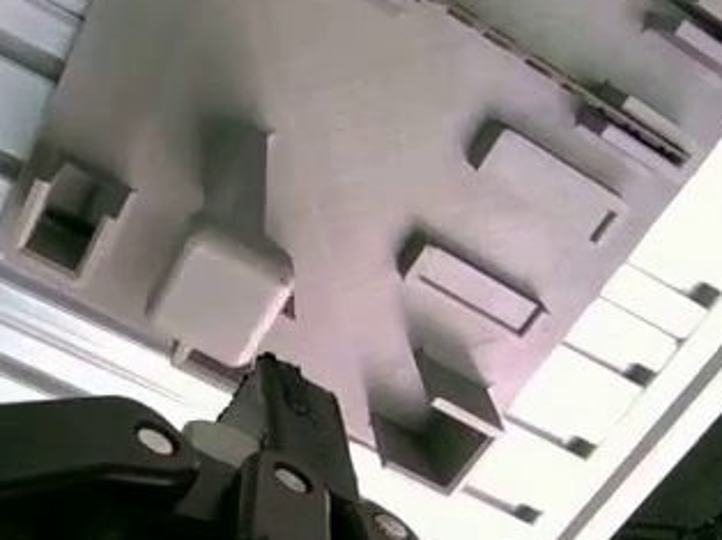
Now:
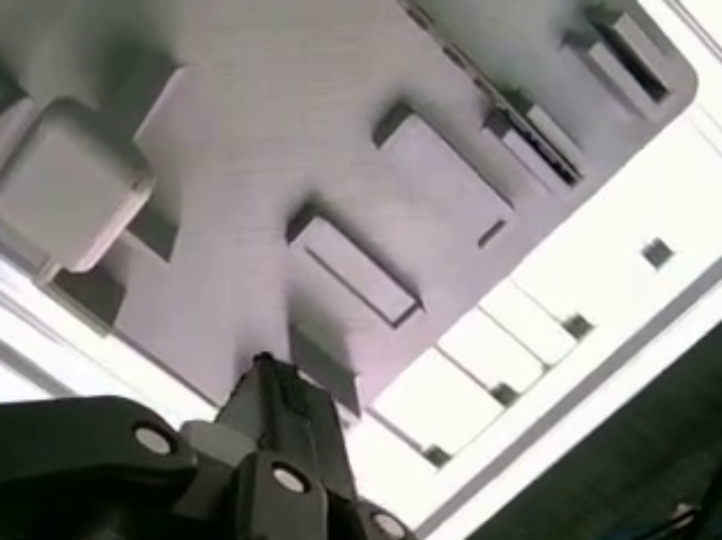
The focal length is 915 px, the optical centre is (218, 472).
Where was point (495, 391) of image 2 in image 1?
[630, 373]
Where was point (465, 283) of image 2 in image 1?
[584, 278]
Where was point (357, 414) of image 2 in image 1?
[496, 424]
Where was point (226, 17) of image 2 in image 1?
[307, 78]
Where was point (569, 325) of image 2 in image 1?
[695, 295]
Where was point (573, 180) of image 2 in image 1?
[680, 159]
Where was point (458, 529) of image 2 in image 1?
[615, 515]
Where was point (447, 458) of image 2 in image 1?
[592, 447]
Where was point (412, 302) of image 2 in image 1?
[534, 306]
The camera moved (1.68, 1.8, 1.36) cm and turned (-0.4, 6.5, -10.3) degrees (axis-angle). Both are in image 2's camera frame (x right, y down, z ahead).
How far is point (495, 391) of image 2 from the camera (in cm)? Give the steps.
Match in image 1: (630, 373)
Lens distortion: small
With the camera's turn undone = (630, 373) rotated by (0.4, -6.5, 10.3) degrees = (522, 434)
Parallax in y = 434 - 391 = 43 px
Pixels from centre = 434 - 472 = -38 px
Depth = (focal length * move down - pixels from centre * move ahead) / parallax = (915 * 1.8 - (-38) * 1.36) / 43 = (1647 - (-51.68)) / 43 = 1698.68 / 43 = 39.5 cm
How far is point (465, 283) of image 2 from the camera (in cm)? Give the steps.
Match in image 1: (584, 278)
Lens distortion: small
With the camera's turn undone = (584, 278) rotated by (0.4, -6.5, 10.3) degrees = (497, 336)
Parallax in y = 336 - 283 = 53 px
Pixels from centre = 336 - 472 = -136 px
Depth = (focal length * move down - pixels from centre * move ahead) / parallax = (915 * 1.8 - (-136) * 1.36) / 53 = (1647 - (-184.96)) / 53 = 1831.96 / 53 = 34.6 cm
